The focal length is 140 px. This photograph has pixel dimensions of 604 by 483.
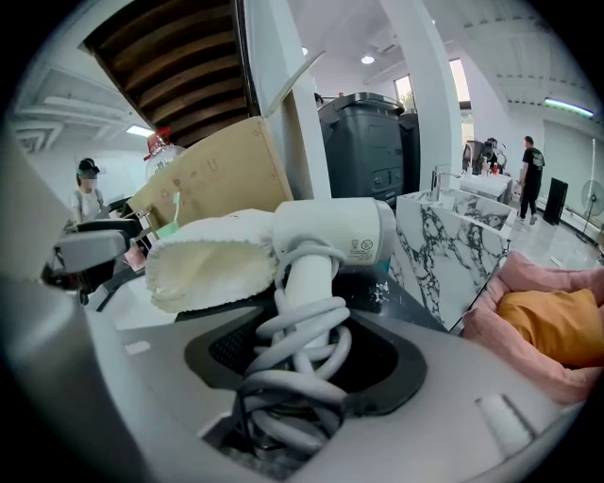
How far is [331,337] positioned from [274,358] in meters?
0.044

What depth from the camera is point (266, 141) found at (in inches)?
12.71

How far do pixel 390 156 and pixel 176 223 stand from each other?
1.078 m

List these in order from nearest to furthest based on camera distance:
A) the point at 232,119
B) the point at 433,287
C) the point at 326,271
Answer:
1. the point at 326,271
2. the point at 433,287
3. the point at 232,119

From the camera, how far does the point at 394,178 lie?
79.2 cm

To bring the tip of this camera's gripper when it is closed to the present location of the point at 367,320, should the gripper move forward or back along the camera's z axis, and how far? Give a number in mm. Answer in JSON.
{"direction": "back", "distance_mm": 26}

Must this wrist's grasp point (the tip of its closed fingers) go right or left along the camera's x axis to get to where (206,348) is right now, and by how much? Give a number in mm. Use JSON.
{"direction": "left", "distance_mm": 37}

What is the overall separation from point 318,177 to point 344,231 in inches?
23.22

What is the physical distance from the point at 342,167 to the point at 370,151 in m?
0.185

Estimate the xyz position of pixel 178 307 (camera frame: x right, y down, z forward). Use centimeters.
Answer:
(-17.5, 9.5, 15.0)

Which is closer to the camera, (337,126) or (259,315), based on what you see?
(259,315)

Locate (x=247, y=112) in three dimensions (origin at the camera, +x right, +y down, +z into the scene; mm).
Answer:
(-777, -1750, 1506)

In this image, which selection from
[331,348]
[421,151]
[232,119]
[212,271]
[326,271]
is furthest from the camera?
[232,119]

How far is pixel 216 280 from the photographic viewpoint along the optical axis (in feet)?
0.548

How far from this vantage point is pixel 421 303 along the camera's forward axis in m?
0.532

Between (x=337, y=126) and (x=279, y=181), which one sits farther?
(x=337, y=126)

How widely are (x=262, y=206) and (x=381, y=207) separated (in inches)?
14.56

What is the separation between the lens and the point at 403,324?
6.9 centimetres

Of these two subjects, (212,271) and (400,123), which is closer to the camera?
(212,271)

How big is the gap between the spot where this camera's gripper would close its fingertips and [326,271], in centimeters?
3.7

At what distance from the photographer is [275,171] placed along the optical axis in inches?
14.91

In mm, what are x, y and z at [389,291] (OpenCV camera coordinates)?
(92, 56, 134)

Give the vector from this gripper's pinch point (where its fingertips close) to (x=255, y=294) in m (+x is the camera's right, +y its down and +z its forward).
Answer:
(-0.053, 0.016, 0.057)

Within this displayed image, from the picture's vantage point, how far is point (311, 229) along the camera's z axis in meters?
0.123

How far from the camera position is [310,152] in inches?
22.71

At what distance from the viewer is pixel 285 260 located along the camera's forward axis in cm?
11.8

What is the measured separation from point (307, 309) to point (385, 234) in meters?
0.094
